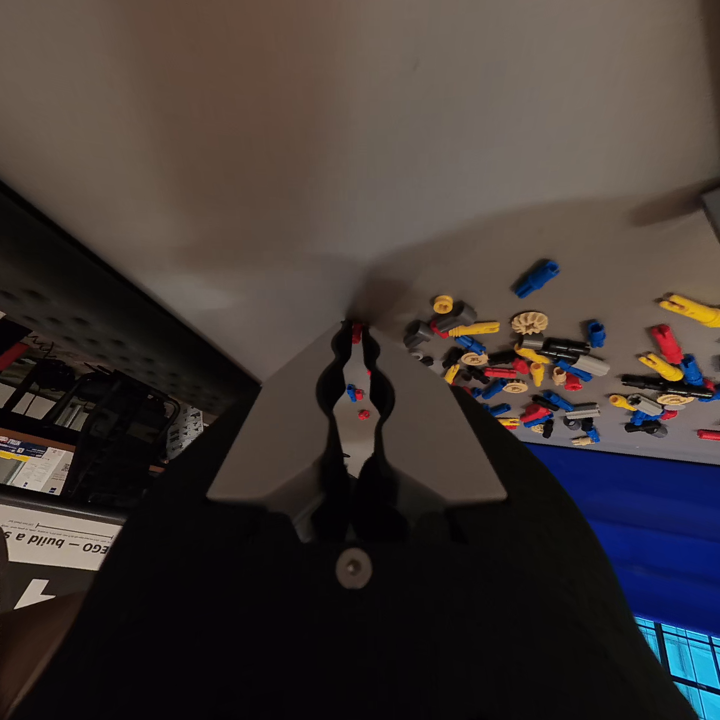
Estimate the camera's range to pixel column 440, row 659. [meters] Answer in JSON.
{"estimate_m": 0.041}
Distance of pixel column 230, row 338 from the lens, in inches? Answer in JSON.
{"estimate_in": 7.6}
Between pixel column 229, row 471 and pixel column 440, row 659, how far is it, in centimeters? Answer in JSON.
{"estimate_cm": 5.2}
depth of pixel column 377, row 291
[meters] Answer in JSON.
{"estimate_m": 0.128}
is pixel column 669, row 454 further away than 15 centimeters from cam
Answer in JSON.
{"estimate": true}
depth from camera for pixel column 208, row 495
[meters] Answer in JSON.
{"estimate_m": 0.065}
